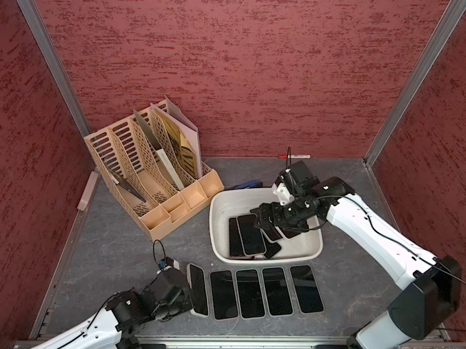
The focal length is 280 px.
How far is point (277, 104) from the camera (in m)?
1.06
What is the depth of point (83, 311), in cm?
83.6
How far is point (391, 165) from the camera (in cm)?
113.1
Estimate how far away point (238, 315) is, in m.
0.82
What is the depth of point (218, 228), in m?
1.01
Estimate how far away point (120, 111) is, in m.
1.09
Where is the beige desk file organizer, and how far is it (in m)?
(144, 155), 1.074 m
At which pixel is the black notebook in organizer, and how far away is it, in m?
(123, 182), 1.125 m
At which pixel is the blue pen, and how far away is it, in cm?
(254, 183), 112.4 cm
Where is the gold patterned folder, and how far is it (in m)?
(186, 145), 0.927 m
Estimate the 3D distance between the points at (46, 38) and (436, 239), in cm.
135.2
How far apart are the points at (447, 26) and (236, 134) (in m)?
0.74
